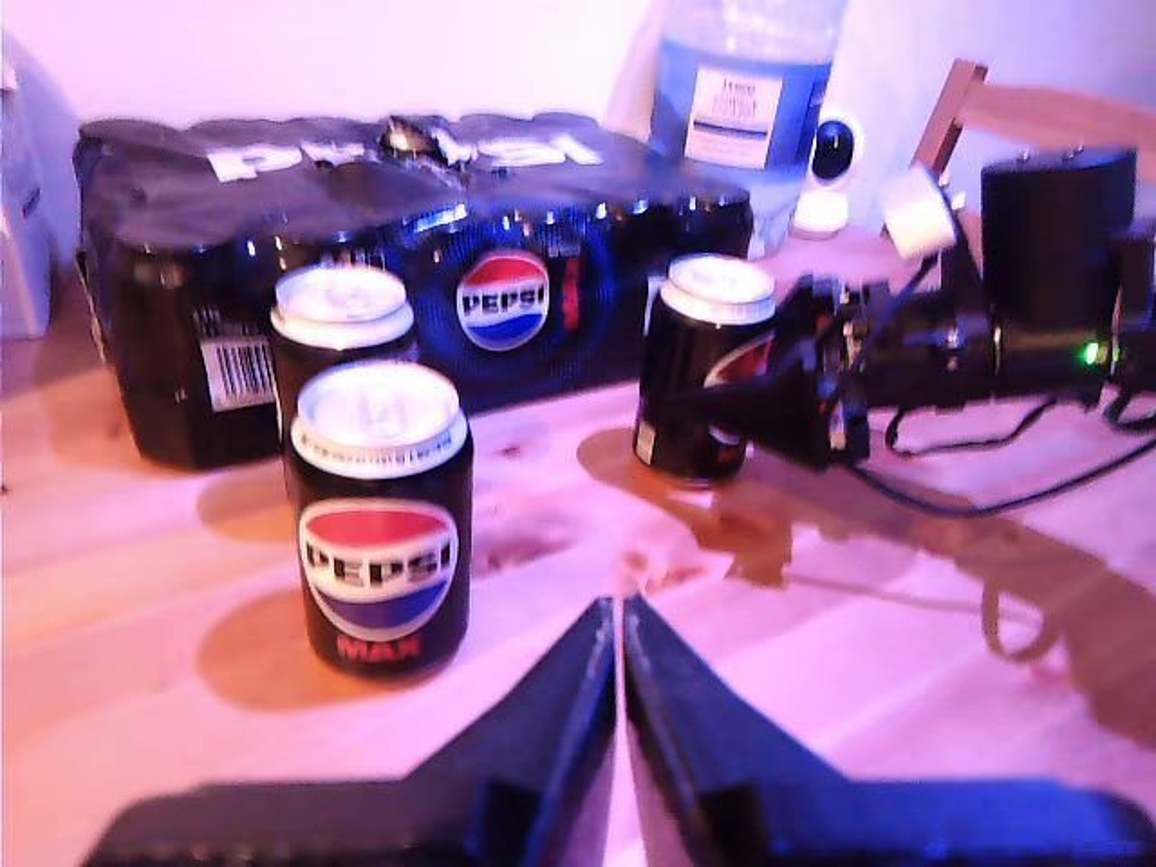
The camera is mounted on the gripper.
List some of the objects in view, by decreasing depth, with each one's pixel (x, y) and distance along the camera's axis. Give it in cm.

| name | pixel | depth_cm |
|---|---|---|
| white round camera | [822, 208] | 84.5 |
| wooden chair | [1046, 118] | 83.7 |
| large clear plastic bottle | [741, 87] | 67.2 |
| black pepsi multipack | [530, 255] | 46.8 |
| black pepsi can | [324, 318] | 33.7 |
| black pepsi can | [380, 454] | 26.5 |

